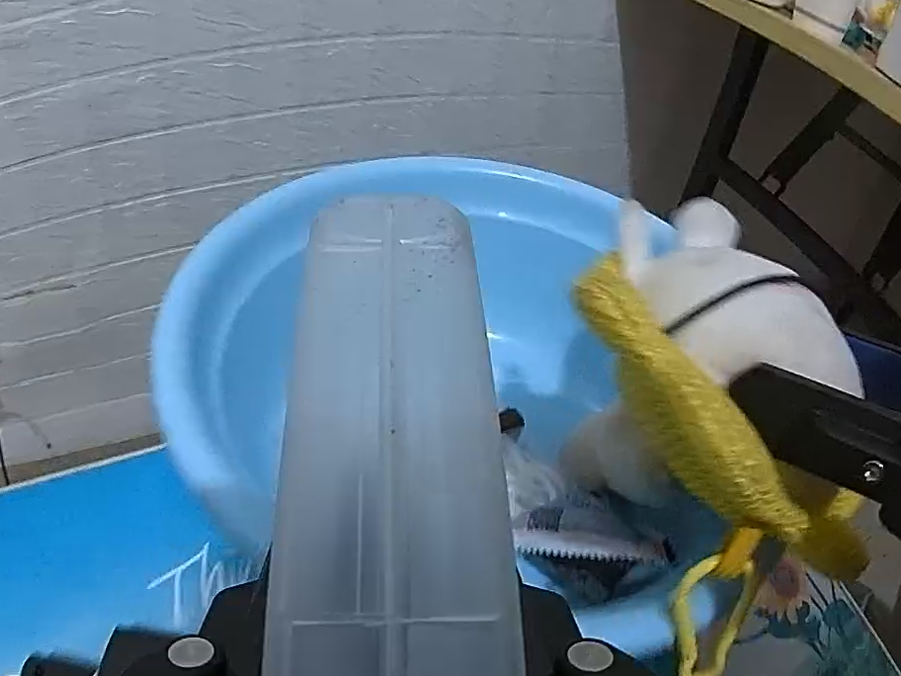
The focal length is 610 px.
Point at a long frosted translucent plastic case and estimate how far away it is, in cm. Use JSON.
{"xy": [390, 511], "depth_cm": 7.7}
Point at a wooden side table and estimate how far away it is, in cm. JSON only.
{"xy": [861, 73], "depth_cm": 32.6}
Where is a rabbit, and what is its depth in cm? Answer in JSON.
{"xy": [726, 323], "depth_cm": 12.7}
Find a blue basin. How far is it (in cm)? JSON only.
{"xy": [223, 353], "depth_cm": 22.9}
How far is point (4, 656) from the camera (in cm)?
20.0
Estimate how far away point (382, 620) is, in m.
0.068
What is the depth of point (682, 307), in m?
0.135
